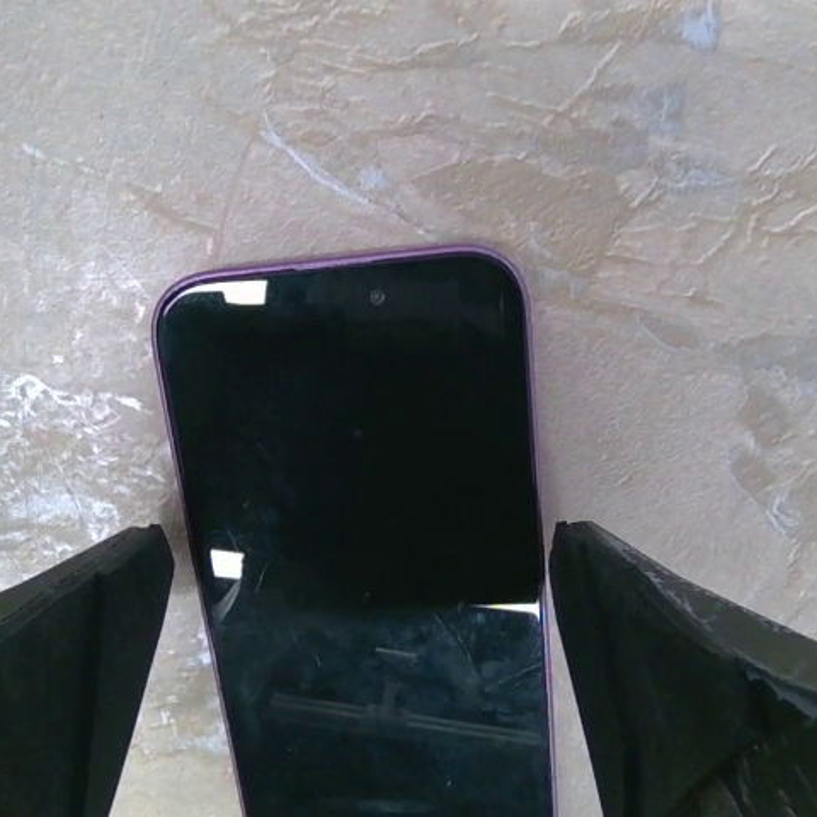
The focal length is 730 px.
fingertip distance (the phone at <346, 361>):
3.6 cm.
